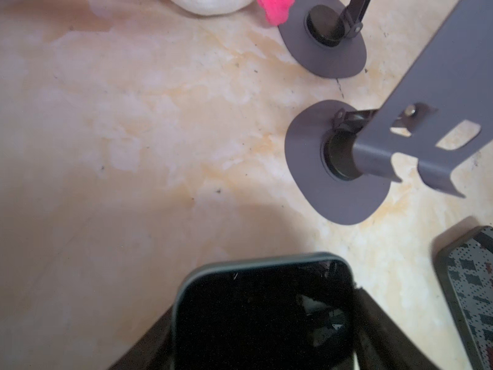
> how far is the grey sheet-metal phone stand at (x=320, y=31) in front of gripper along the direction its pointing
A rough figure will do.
13cm
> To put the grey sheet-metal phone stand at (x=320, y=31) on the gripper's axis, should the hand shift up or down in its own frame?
up
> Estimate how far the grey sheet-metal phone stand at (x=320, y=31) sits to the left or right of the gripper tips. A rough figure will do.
right 4cm
